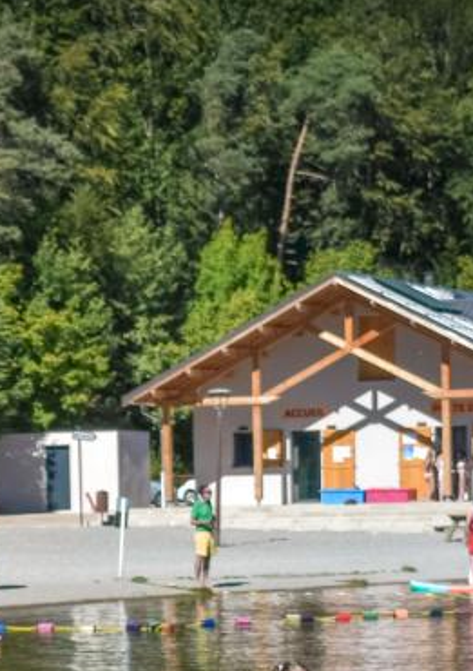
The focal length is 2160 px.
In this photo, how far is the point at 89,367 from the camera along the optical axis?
76.4 metres

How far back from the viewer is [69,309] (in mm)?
76778

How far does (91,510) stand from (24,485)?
8.98 ft

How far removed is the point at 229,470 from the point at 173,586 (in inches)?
1204

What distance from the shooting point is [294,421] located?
6863 centimetres

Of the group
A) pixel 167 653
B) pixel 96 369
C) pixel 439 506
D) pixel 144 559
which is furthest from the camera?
pixel 96 369

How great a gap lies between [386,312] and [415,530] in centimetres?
1015

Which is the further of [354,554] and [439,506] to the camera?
[439,506]

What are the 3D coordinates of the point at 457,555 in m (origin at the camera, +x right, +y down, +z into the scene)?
(4.92, 4.89, 48.05)

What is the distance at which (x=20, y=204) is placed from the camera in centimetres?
7704

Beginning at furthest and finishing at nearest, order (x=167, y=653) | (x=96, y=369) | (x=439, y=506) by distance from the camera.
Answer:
(x=96, y=369) → (x=439, y=506) → (x=167, y=653)

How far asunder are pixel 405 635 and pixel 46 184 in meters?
51.6

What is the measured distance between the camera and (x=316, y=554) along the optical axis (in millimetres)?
48536

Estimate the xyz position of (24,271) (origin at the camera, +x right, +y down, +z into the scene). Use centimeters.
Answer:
(-766, -232, 7841)

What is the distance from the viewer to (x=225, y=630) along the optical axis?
30.5 metres

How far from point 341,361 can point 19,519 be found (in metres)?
11.8

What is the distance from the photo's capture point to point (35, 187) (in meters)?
78.8

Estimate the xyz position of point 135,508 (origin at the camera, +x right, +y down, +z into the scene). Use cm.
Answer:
(-310, 528, 6597)

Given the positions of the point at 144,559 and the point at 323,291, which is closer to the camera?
the point at 144,559

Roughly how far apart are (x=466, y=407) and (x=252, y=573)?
23615mm

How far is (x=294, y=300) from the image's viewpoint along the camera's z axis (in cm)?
6481

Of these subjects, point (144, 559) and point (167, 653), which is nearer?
point (167, 653)

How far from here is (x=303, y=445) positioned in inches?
2705
